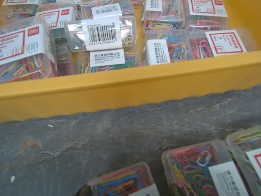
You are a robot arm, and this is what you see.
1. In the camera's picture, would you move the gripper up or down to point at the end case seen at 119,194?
Down.
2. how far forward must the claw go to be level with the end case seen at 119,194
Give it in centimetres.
0.6 cm.
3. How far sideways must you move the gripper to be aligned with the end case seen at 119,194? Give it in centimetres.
0.8 cm left.
